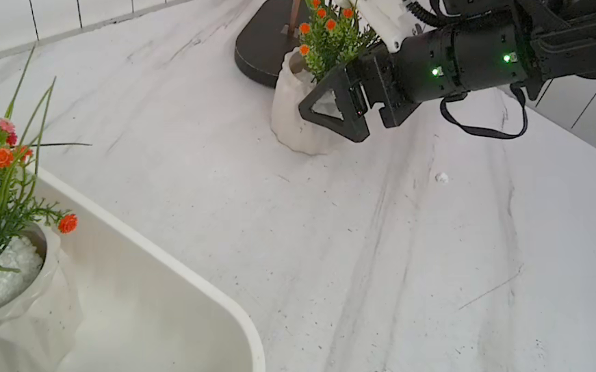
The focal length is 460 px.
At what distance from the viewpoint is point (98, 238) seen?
1.085ft

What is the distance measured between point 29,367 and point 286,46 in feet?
1.432

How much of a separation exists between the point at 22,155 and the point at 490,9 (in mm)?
309

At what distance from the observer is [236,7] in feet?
2.213

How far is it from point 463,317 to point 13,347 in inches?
13.50

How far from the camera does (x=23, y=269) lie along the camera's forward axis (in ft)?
0.938

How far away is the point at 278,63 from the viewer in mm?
569

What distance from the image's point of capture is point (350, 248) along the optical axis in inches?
17.32

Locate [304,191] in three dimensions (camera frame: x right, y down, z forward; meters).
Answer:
(0.007, 0.003, 0.472)

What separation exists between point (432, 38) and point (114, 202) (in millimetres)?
306

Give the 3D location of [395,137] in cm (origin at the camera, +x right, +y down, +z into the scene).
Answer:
(11.9, -5.8, 55.8)

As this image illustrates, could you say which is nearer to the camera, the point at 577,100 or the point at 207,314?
the point at 207,314

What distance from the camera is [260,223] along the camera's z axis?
0.434m

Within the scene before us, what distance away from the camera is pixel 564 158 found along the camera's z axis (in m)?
0.600

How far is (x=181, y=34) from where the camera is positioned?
60.1cm

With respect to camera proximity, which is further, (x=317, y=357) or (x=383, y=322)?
(x=383, y=322)

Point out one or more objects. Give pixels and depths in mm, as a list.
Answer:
- rack (261, 48): 581 mm
- pots (1, 338): 268 mm
- storage box (186, 296): 313 mm
- table (398, 260): 443 mm

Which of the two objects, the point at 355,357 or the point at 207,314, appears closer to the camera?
the point at 207,314
